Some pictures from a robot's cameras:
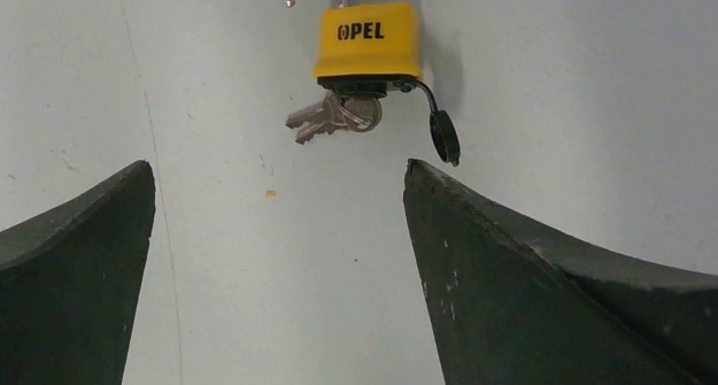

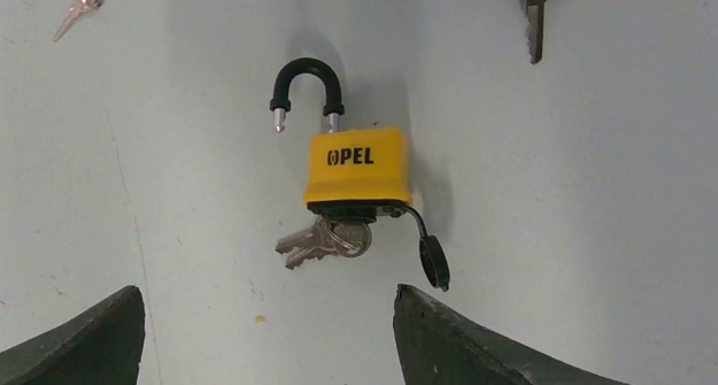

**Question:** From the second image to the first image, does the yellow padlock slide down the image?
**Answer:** no

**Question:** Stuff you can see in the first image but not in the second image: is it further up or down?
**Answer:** down

